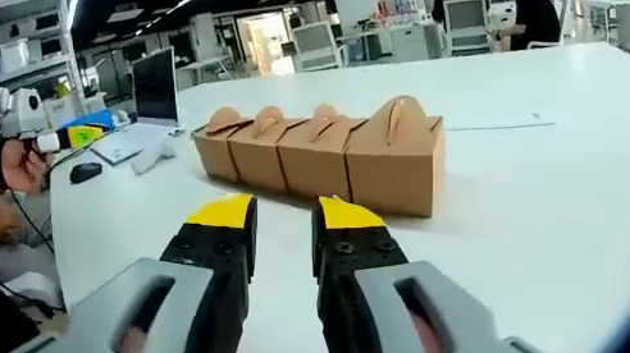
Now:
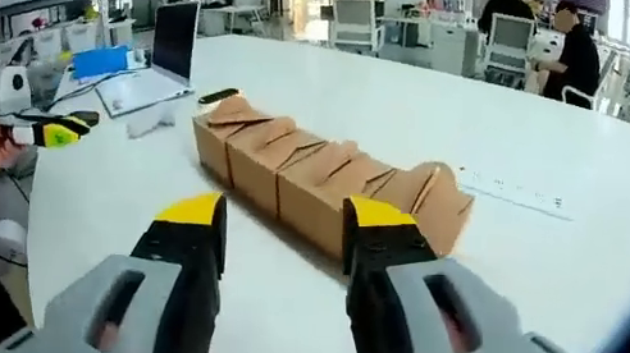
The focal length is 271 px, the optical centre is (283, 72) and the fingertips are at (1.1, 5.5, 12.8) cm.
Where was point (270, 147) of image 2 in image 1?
[265, 133]
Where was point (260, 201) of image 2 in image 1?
[269, 184]
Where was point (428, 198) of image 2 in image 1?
[400, 121]
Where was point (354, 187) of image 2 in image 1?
[340, 138]
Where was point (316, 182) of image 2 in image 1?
[311, 140]
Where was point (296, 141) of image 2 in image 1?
[285, 124]
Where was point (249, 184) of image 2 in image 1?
[255, 172]
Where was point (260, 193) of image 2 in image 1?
[267, 175]
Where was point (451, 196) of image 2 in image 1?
[419, 117]
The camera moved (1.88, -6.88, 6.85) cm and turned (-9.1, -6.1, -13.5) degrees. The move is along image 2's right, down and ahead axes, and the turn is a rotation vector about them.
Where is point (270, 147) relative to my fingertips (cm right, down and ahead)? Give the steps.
Match in image 1: (265, 133)
Lens distortion: small
Corrected for the turn = (265, 133) rotated by (9.1, 6.1, 13.5) degrees = (285, 87)
Parallax in y = 87 - 147 = -60 px
Pixels from centre = 87 - 72 = 15 px
Depth = (focal length × move down - pixels from centre × move ahead) / parallax = (271 × (-6.88) - 15 × 6.85) / (-60) = (-1864.48 - 102.75) / (-60) = -1967.23 / (-60) = 32.8 cm
Right of the camera ≈ -1.6 cm
Down from the camera ≈ 9.4 cm
From the fingertips = (right, down, depth) - fingertips = (-1.6, 9.4, 32.8) - (1.1, 5.5, 12.8) = (-2.7, 3.9, 20.0) cm
Between the fingers? no
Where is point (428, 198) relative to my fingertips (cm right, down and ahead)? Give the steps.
Match in image 1: (400, 121)
Lens distortion: too large to triangulate
Estimated depth ≈ 18.8 cm
Right of the camera ≈ 12.3 cm
Down from the camera ≈ 10.7 cm
From the fingertips = (right, down, depth) - fingertips = (12.3, 10.7, 18.8) - (1.1, 5.5, 12.8) = (11.2, 5.2, 6.0) cm
Between the fingers? no
